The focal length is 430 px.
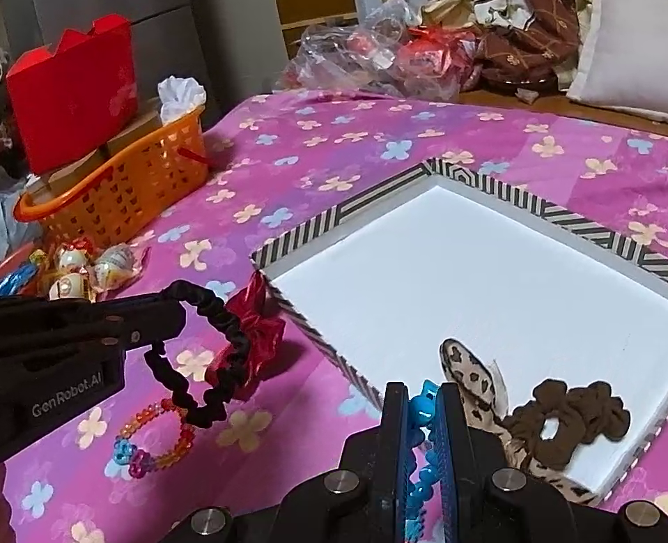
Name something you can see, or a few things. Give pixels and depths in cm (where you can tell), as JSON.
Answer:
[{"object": "black scrunchie", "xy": [200, 350], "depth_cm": 36.0}, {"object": "multicoloured bracelet", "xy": [154, 438]}]

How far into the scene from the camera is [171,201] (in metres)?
0.624

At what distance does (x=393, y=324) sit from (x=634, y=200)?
11.65 inches

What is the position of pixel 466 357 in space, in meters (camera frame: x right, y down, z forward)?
(0.072, 0.048, 0.226)

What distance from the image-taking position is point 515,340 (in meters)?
0.283

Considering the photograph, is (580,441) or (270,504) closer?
(580,441)

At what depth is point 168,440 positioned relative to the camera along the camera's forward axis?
292mm

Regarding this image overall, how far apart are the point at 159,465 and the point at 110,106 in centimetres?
48.8

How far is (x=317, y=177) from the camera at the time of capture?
0.566 metres

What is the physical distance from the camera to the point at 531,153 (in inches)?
19.42

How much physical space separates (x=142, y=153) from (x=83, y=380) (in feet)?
1.684

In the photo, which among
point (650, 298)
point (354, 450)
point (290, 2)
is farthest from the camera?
point (290, 2)

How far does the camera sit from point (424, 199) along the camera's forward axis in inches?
17.68

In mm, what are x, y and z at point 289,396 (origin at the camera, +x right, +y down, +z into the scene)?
(-34, 89, 300)

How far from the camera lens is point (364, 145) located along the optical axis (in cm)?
61.4

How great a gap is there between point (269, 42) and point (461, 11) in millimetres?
828

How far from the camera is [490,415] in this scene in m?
0.216

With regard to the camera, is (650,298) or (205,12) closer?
(650,298)
